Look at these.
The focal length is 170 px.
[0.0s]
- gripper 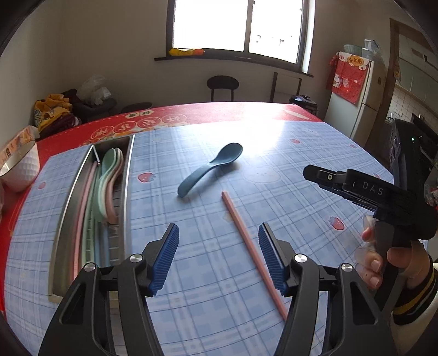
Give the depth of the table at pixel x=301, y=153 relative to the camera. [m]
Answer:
0.34
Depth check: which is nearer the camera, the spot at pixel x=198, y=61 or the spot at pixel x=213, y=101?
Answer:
spot at pixel x=198, y=61
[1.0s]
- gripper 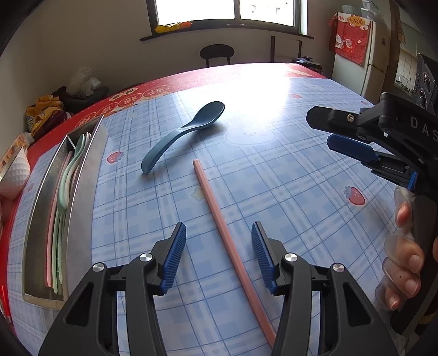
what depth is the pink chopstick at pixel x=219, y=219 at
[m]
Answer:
0.13
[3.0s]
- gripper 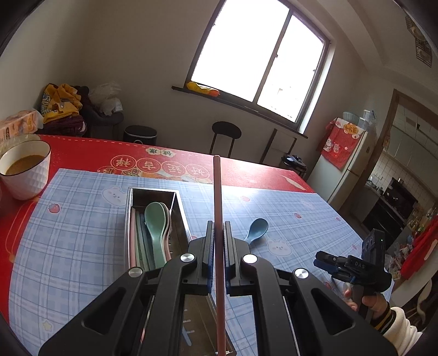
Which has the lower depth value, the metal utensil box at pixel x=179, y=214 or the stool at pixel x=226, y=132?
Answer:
metal utensil box
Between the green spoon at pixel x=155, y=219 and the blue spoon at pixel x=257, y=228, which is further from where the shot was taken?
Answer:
blue spoon
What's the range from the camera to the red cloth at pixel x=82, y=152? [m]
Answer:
0.36
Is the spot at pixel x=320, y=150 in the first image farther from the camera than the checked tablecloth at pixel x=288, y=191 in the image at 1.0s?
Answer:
Yes.
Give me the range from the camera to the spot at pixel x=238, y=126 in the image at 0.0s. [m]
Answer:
0.42
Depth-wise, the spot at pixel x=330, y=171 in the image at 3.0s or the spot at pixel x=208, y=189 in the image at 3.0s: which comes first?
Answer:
spot at pixel x=208, y=189 in the image at 3.0s
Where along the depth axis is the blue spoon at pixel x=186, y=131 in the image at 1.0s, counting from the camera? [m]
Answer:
0.20
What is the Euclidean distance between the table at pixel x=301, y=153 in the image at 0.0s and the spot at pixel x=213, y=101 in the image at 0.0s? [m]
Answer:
1.09
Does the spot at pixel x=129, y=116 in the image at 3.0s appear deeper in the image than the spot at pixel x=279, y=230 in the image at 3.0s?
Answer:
Yes.
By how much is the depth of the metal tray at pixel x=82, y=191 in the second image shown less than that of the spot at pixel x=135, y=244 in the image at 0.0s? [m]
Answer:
0.03
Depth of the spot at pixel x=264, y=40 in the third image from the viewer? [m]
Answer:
1.12
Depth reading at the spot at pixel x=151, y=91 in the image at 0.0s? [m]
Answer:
1.04
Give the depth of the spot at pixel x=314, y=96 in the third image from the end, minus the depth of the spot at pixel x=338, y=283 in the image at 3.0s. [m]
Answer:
1.27
